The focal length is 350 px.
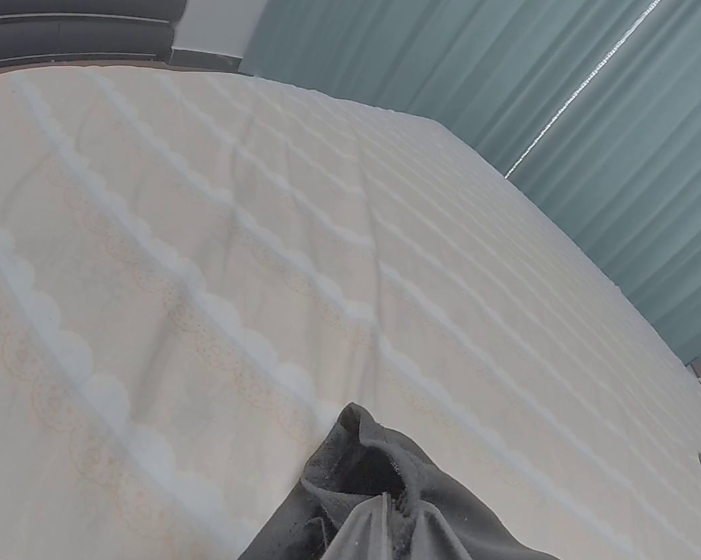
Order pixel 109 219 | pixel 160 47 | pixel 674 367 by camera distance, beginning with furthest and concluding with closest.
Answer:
1. pixel 160 47
2. pixel 674 367
3. pixel 109 219

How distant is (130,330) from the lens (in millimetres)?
155

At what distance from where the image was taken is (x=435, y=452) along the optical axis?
190 mm

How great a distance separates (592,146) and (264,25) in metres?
2.02

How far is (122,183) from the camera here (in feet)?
0.75

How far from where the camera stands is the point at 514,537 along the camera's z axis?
16.5 centimetres

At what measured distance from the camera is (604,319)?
611 mm

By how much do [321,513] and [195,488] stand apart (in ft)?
0.18

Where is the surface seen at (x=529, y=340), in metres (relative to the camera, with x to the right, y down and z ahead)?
(0.200, 0.065, 0.353)

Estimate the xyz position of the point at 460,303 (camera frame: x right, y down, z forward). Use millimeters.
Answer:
(108, 22, 332)

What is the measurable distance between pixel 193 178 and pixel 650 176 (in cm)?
167.7

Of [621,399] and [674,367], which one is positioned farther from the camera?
[674,367]

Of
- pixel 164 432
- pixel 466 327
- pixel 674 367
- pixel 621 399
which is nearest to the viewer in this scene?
pixel 164 432

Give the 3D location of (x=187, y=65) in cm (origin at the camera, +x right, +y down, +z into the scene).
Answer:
(-98.9, -128.6, 186.2)

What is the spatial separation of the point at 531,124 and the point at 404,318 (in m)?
1.53

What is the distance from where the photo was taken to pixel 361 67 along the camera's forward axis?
1750 millimetres

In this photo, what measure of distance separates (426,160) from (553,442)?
1.911 ft

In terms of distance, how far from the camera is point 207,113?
36.0 cm

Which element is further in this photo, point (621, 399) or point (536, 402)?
point (621, 399)

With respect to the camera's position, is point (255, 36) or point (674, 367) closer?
point (674, 367)

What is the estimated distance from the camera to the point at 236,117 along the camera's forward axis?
38.6 cm

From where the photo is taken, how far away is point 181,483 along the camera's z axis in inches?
4.72

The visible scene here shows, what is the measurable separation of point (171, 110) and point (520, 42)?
5.268ft
